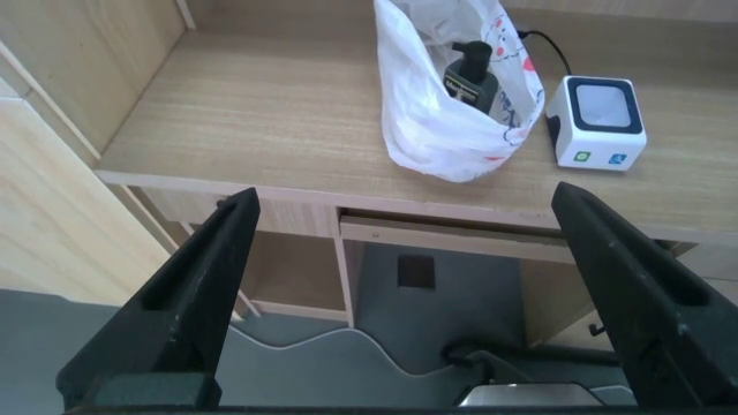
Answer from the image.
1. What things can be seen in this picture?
There is a white plastic bag, a dark pump bottle, a white and black device with a cable, a wooden counter with compartments, a pale cable on the grey floor, and two dark gripper fingers.
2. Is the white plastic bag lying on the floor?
No, the white plastic bag is on the wooden counter.
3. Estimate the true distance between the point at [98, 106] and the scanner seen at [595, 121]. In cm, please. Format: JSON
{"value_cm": 63.8}
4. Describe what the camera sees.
The view looks down at a light wooden counter with a white plastic bag holding a dark pump bottle, and a small white and black device beside it. Below the counter are open compartments and a grey floor with a pale cable running across it. Two dark gripper fingers reach in from the lower left and right.
